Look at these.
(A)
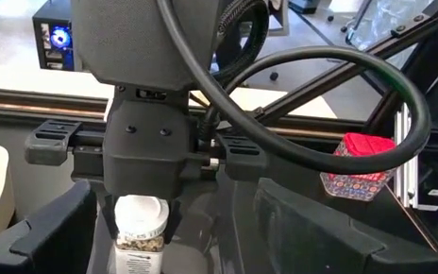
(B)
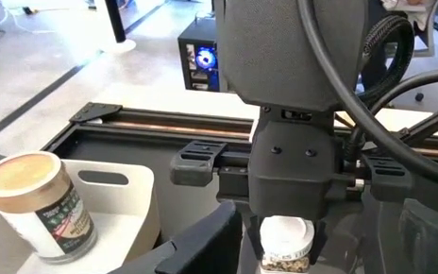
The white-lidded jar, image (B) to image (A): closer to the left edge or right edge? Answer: Left edge
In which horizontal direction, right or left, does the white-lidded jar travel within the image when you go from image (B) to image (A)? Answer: Left
